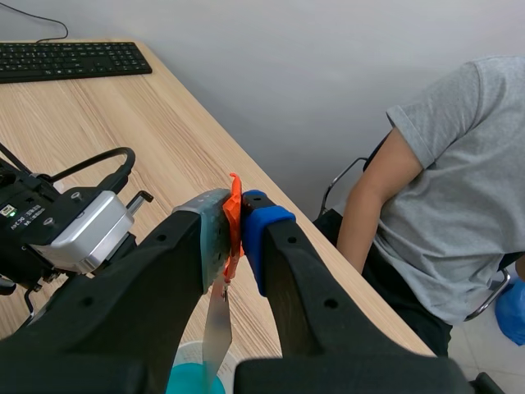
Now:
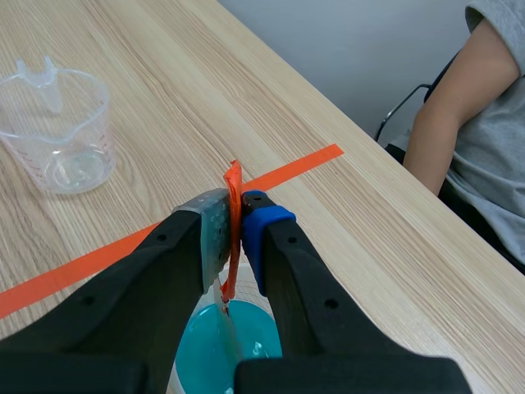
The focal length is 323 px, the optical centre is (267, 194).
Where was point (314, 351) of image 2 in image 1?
on the gripper
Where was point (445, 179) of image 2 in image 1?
[373, 244]
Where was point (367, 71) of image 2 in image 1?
[316, 141]
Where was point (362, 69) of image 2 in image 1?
[312, 139]
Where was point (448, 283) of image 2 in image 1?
hidden
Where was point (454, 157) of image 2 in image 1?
[379, 226]
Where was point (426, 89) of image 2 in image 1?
[364, 161]
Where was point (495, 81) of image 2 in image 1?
[405, 172]
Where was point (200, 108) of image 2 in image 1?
[171, 196]
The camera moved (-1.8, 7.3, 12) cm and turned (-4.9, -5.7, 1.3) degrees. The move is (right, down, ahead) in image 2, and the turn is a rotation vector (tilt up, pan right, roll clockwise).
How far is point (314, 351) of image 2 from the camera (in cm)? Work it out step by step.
Same point in image 1: it moves with the camera, so can't triangulate
Depth ≈ 5.9 cm
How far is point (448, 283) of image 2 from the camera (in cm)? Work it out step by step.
Same point in image 1: hidden, so can't triangulate
Depth ≈ 34.3 cm
